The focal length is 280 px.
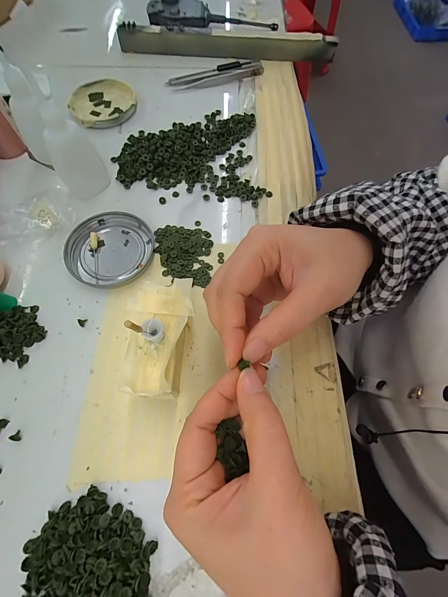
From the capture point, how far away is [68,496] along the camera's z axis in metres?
0.185

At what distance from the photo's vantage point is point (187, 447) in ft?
0.465

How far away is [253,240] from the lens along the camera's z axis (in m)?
0.166

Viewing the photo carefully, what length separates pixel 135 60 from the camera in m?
0.388

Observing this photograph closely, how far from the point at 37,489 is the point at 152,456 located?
79 millimetres

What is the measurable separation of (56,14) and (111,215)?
52.6cm

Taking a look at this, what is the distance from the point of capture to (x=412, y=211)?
0.210 m

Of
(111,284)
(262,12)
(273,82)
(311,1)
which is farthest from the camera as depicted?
(311,1)

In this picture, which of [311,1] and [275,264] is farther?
[311,1]

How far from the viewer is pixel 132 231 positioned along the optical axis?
272 mm

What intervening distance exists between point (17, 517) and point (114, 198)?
273mm

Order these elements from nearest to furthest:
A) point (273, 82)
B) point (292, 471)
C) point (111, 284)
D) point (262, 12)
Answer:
point (292, 471) → point (111, 284) → point (273, 82) → point (262, 12)

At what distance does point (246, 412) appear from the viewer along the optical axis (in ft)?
0.463

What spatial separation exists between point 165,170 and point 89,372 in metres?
0.216

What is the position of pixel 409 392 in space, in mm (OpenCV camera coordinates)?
(170, 86, 252)

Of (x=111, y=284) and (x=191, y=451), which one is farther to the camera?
(x=111, y=284)

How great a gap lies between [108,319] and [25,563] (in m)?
0.161

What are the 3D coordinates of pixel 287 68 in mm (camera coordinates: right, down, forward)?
(88, -318, 382)

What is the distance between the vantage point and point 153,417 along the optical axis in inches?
8.18

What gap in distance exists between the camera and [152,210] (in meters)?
0.283

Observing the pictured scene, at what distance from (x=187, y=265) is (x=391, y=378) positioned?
233 mm

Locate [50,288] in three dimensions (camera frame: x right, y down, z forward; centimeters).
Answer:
(-15.5, -0.9, 24.7)

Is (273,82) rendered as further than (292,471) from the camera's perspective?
Yes
